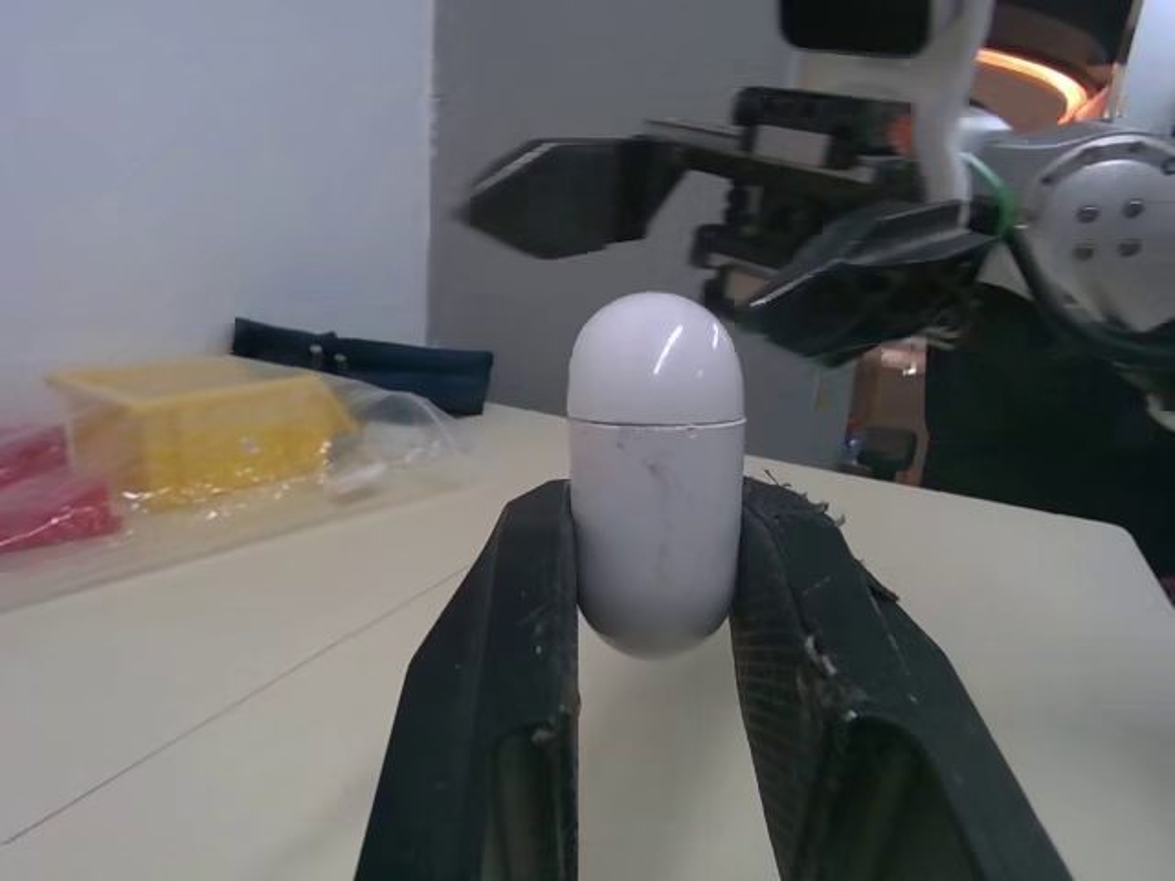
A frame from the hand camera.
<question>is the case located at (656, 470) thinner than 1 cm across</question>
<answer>no</answer>
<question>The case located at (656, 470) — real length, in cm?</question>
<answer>4.3 cm</answer>
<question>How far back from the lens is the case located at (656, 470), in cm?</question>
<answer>8.0 cm</answer>
